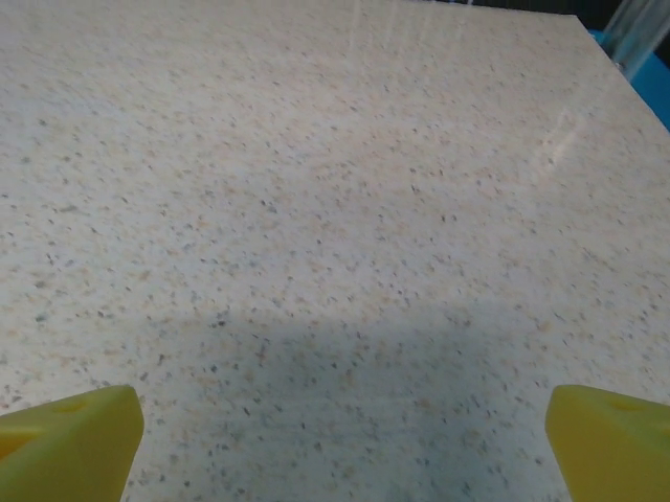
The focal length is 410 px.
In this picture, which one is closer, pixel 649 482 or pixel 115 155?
pixel 649 482

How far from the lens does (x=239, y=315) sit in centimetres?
18.1

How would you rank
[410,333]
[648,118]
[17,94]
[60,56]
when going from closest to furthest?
[410,333]
[17,94]
[60,56]
[648,118]

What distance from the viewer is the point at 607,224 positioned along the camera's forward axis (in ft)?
0.789

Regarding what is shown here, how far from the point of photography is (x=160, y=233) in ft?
0.660

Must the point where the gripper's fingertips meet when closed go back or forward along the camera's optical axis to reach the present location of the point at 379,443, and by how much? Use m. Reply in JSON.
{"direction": "forward", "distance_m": 0.063}

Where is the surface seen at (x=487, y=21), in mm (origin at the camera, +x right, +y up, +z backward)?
(143, 221, -384)

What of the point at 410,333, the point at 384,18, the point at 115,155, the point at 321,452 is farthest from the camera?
the point at 384,18

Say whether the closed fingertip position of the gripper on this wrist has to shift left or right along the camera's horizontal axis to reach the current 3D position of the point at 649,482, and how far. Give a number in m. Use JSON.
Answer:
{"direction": "right", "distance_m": 0.048}

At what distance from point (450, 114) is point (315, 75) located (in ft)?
0.332

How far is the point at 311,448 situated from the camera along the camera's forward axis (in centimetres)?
15.3

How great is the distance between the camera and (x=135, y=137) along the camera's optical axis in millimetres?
239

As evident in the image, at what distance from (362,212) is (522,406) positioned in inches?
4.73

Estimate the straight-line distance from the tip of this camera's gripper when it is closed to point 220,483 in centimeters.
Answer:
7.9

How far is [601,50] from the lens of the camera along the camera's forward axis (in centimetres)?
37.5

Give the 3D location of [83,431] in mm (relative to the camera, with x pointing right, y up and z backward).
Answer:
(-47, -33, -75)

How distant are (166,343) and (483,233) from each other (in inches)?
6.61

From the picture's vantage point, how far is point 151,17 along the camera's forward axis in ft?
1.054

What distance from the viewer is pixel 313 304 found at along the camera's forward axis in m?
0.188

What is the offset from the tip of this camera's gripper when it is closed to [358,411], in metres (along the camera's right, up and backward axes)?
(0.007, -0.027, -0.069)

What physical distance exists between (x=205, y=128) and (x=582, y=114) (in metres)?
0.275

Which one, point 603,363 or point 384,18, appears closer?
point 603,363

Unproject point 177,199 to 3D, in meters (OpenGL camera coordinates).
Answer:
(-0.084, 0.030, -0.215)

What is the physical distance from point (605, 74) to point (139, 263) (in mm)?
393

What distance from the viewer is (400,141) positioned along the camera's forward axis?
264 mm

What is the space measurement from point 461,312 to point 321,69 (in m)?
0.210

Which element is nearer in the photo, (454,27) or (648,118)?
(648,118)
